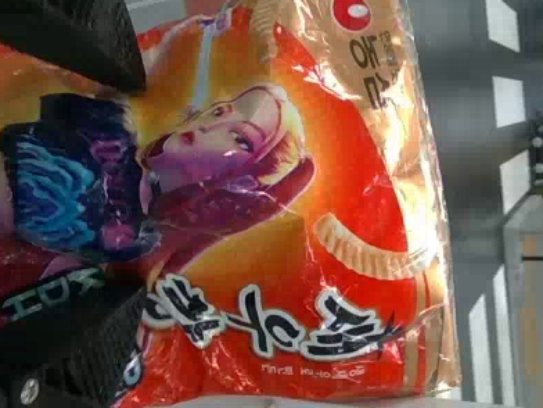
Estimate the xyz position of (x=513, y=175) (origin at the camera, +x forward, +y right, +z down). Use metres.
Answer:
(5.577, 2.587, -0.302)

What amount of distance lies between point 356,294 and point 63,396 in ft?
0.265

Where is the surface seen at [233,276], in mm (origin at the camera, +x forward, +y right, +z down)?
(166, -11, 22)

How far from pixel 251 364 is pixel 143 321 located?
0.038 m

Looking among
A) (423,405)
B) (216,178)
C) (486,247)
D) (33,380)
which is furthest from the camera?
(486,247)

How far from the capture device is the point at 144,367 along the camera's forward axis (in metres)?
0.181

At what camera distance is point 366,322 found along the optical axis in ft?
0.546

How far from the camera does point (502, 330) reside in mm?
5029

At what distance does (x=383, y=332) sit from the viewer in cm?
16.9

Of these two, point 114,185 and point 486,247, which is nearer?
point 114,185

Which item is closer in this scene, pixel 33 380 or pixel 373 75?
pixel 33 380

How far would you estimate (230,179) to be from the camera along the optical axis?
6.04 inches

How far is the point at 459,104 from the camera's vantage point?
4.275 m

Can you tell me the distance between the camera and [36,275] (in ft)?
0.548

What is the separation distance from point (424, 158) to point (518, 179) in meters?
6.172

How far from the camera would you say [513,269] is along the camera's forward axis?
17.103ft

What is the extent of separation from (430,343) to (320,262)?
0.161 feet

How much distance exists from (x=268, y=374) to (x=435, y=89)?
4.009 meters

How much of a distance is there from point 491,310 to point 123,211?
5.159 m

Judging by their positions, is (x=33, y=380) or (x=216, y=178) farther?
(x=216, y=178)

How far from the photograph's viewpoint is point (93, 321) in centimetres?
13.8

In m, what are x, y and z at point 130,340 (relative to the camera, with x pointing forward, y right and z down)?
(0.154, -0.037, 0.037)

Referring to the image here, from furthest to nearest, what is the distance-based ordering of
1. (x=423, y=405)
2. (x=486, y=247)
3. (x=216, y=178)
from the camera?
1. (x=486, y=247)
2. (x=423, y=405)
3. (x=216, y=178)
